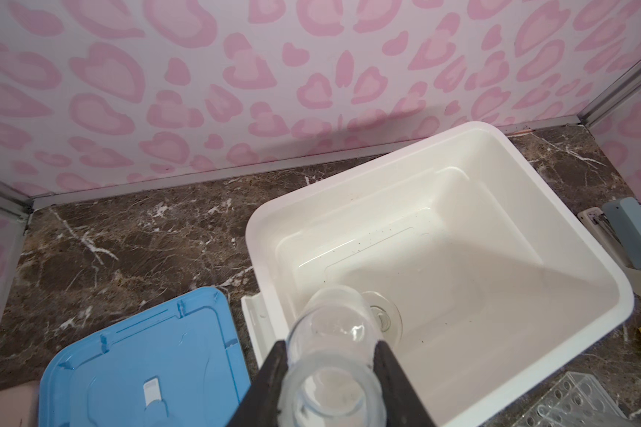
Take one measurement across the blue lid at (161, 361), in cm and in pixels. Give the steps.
Physical span ~ 25.4 cm
Endpoints: (51, 361), (244, 361)
Span in the image = 244 - 51 = 193 px
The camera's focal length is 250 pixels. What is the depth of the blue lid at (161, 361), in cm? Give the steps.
Depth = focal length * physical span / span in the image = 250 * 25.4 / 193 = 32.9 cm
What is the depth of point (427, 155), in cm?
30.6
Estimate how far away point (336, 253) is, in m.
0.41
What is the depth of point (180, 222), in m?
0.43
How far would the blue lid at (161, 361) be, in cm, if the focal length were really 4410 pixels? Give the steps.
Depth = focal length * physical span / span in the image = 4410 * 25.4 / 193 = 580.4 cm
